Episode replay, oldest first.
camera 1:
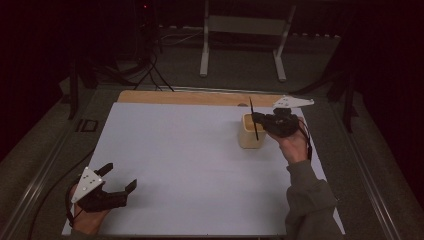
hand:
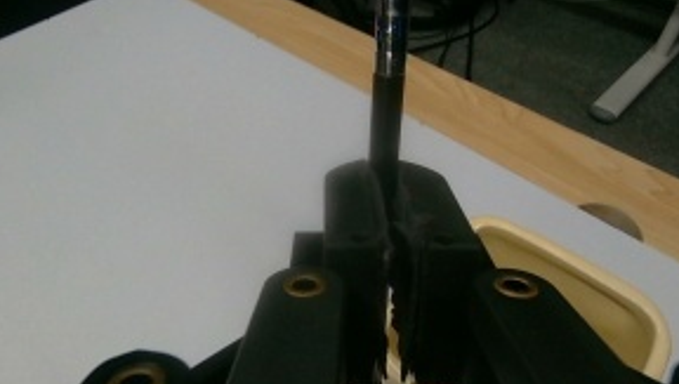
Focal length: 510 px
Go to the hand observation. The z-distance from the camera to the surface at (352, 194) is ten centimetres.
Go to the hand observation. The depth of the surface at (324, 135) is forty-one centimetres.
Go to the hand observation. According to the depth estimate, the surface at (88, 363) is twenty-eight centimetres from the camera.
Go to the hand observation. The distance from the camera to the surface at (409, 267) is eight centimetres.
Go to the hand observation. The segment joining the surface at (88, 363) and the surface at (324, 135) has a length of twenty-three centimetres.
